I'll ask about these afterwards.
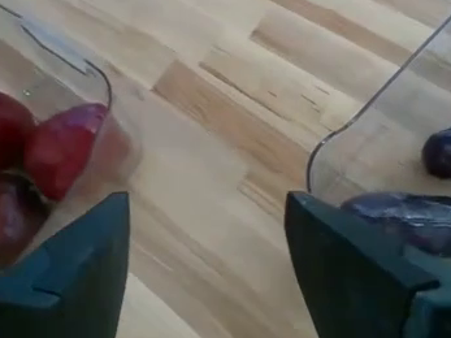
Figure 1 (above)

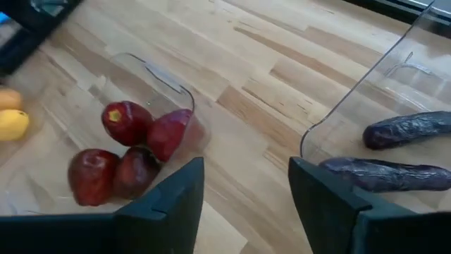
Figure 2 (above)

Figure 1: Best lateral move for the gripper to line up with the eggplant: right.
